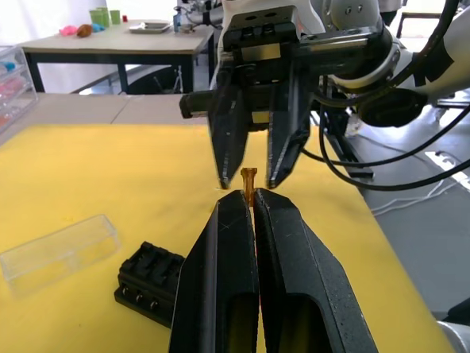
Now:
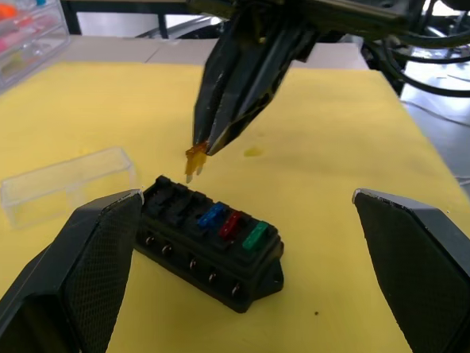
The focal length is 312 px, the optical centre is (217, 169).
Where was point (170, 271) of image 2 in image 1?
[157, 322]
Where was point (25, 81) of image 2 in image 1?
[0, 147]
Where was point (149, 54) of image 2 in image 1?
[116, 112]
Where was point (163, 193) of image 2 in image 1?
[148, 257]
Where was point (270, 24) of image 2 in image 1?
moved
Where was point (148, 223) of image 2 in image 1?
[137, 284]
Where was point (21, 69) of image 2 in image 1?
out of view
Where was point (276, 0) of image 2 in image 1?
moved
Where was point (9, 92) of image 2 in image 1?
out of view
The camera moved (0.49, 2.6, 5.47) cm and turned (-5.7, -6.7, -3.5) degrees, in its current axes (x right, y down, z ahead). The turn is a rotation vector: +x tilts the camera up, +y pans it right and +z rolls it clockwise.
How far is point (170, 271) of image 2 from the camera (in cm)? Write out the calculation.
In image 1: (157, 322)
Lens distortion: small
Corrected for the turn = (157, 322) rotated by (5.7, 6.7, 3.5) degrees = (188, 280)
Disparity in x = 188 − 170 = 18 px
Pixels from centre = 188 − 217 = -29 px
Depth = (focal length × move right − pixels from centre × move ahead) ÷ disparity = (312 × 0.49 − (-29) × 5.47) ÷ 18 = (152.88 − (-158.63)) ÷ 18 = 311.51 ÷ 18 = 17.3 cm
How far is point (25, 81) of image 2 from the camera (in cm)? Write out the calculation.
In image 1: (0, 147)
Lens distortion: small
Corrected for the turn = (0, 147) rotated by (5.7, 6.7, 3.5) degrees = (50, 107)
Disparity in y = 107 − 81 = 26 px
Pixels from centre = 107 − 169 = -62 px
Depth = (focal length × move down − pixels from centre × move ahead) ÷ disparity = (312 × 2.6 − (-62) × 5.47) ÷ 26 = (811.2 − (-339.14)) ÷ 26 = 1150.34 ÷ 26 = 44.2 cm
